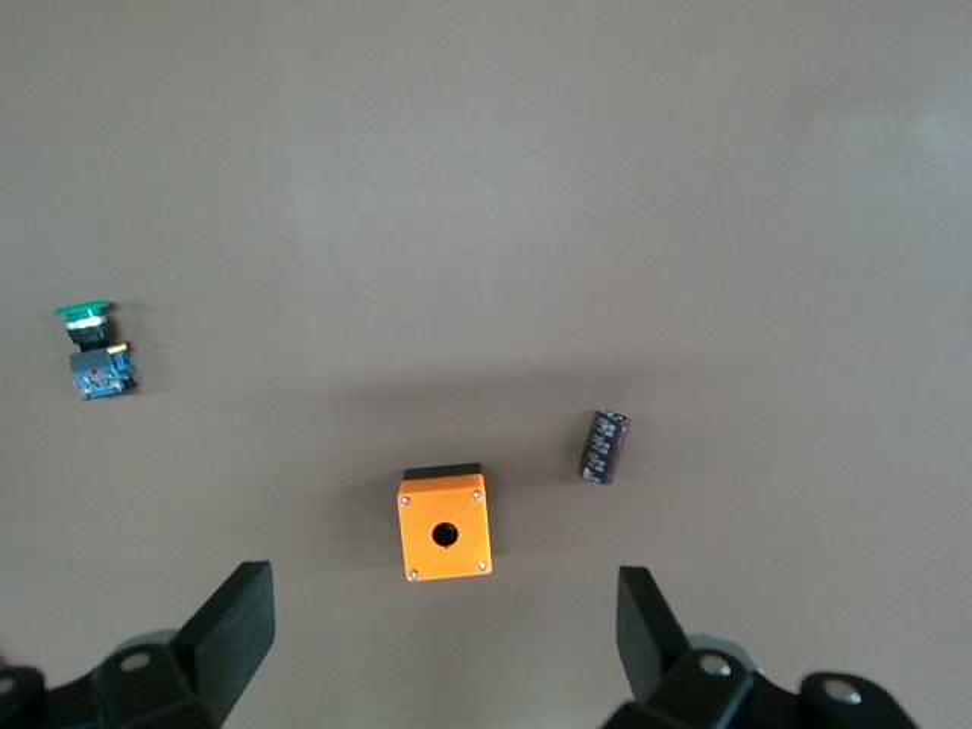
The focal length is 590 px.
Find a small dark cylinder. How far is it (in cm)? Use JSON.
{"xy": [606, 448], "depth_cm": 52.0}
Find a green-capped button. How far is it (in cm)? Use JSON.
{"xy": [93, 356], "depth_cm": 47.9}
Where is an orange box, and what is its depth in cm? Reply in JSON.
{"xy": [444, 527], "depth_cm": 49.8}
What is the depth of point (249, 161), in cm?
48.7
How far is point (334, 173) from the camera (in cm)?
49.3
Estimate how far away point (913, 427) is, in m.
0.562
